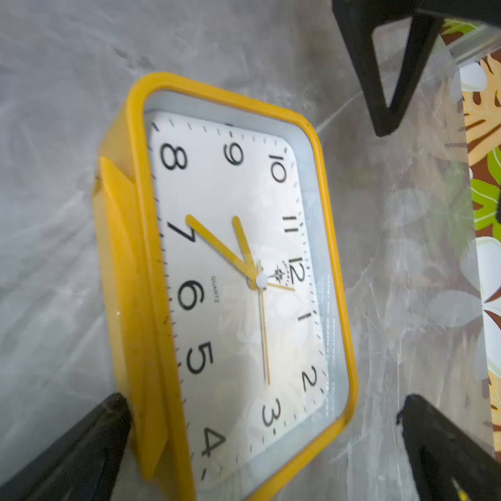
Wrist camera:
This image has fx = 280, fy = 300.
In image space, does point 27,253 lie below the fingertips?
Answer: no
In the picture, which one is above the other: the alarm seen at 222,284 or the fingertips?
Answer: the alarm seen at 222,284
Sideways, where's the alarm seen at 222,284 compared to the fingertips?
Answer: left: 0.7 inches
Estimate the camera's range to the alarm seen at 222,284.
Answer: 4.4 inches
